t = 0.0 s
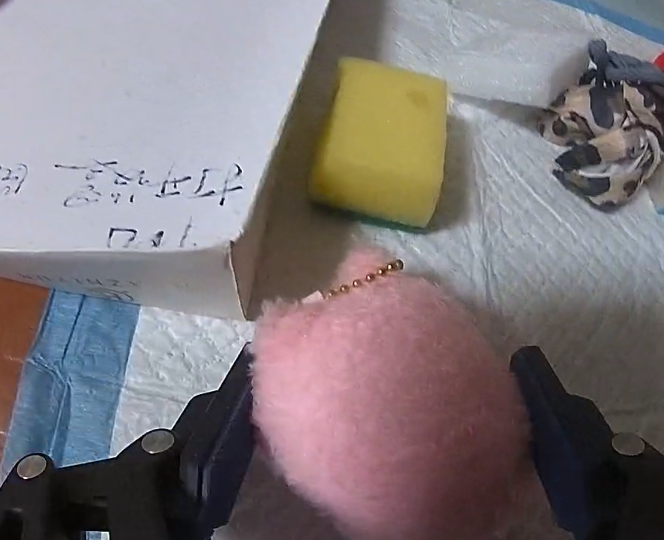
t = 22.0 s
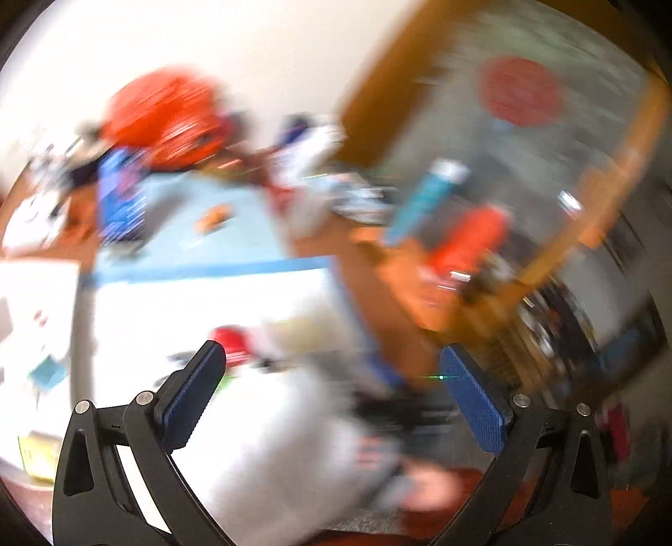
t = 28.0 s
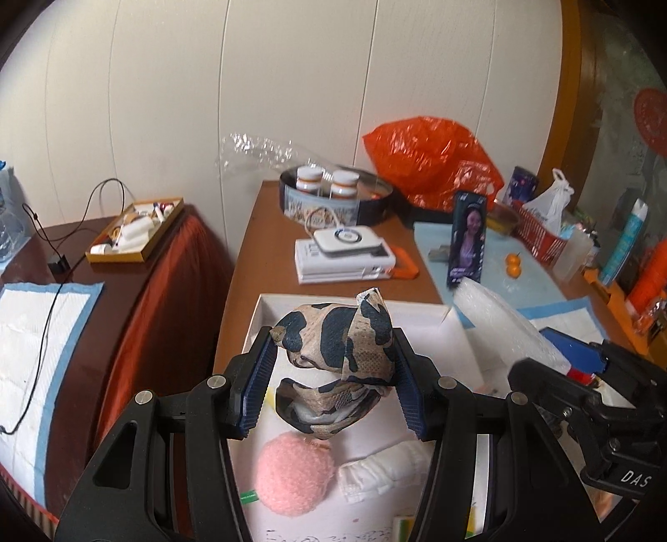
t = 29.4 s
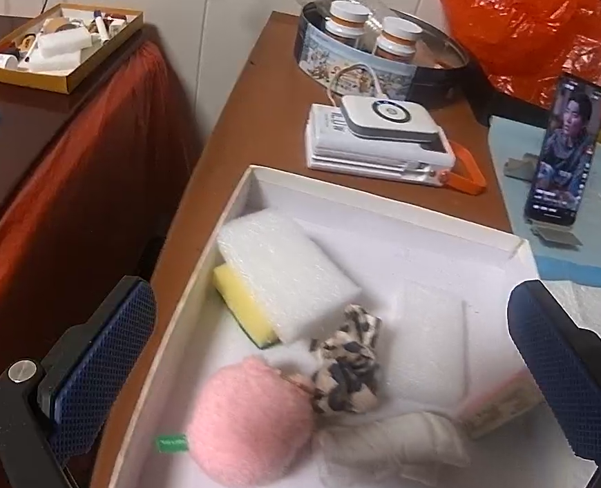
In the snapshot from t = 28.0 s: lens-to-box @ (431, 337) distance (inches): 12.6
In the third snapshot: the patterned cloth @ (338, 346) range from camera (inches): 3.6
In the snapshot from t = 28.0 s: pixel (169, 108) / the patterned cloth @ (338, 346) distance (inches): 30.9
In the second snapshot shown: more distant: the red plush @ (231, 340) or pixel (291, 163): pixel (291, 163)
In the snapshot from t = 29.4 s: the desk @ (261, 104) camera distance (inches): 18.5
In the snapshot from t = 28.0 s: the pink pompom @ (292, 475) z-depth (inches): 5.7
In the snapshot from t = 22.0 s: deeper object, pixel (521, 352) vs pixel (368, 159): pixel (521, 352)
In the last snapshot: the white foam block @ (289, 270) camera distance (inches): 10.4
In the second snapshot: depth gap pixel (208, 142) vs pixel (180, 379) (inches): 15.6
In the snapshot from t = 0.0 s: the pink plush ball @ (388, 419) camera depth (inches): 3.4
